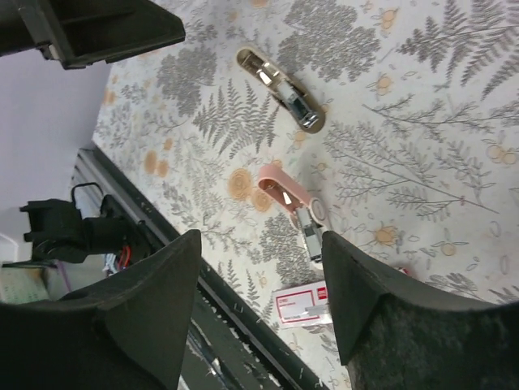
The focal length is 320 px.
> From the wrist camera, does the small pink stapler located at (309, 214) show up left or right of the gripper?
right
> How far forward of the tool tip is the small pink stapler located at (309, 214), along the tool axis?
9.7 centimetres
